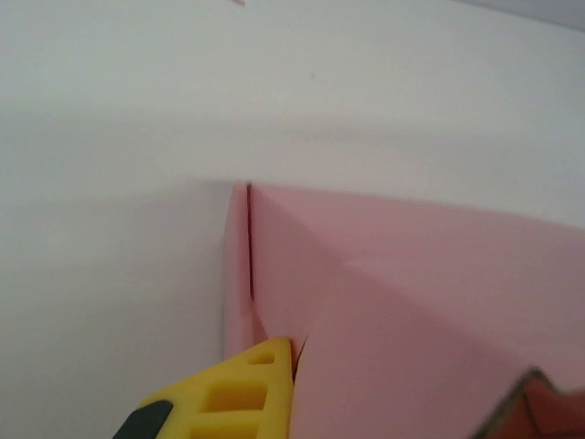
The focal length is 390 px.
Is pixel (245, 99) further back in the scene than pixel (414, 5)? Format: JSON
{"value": false}
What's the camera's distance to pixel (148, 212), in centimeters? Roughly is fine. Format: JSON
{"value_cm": 18}
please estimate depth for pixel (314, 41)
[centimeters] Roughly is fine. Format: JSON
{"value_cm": 29}
